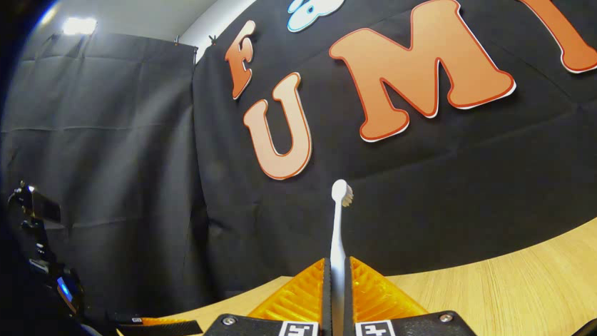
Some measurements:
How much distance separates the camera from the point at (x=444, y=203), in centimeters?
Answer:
39.9
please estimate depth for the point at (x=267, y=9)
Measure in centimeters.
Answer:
75.1
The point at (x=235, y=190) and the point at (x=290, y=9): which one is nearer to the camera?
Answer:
point at (x=290, y=9)
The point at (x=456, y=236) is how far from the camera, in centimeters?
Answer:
38.0
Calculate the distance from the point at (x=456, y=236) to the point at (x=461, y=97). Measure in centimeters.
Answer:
33.1
